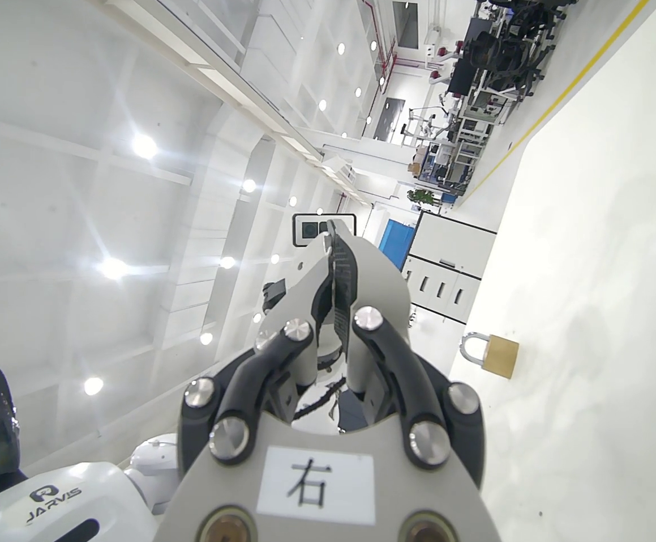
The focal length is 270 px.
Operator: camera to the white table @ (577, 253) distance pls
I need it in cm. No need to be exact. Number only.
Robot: 29
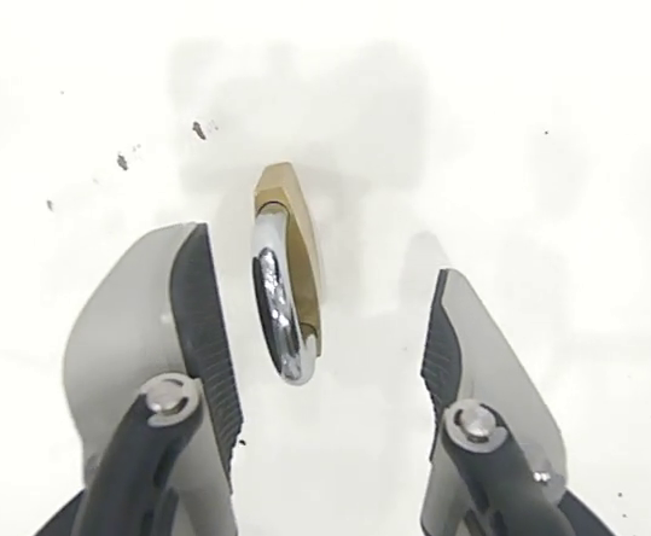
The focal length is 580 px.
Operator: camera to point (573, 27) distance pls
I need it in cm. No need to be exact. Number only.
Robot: 15
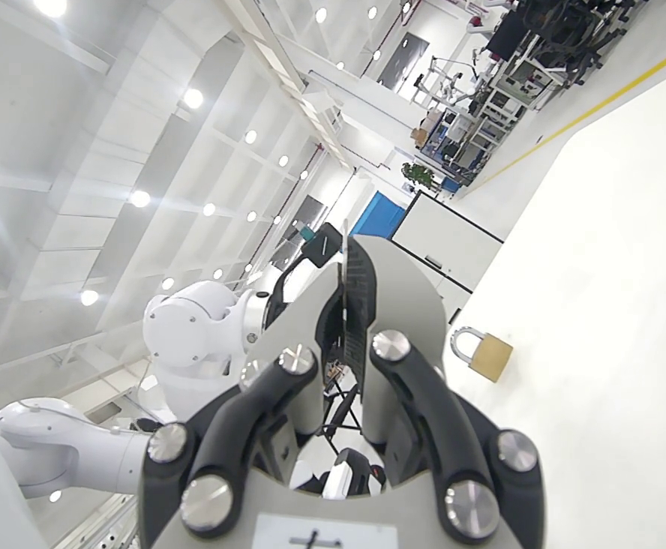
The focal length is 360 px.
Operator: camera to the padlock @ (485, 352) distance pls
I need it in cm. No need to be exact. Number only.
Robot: 44
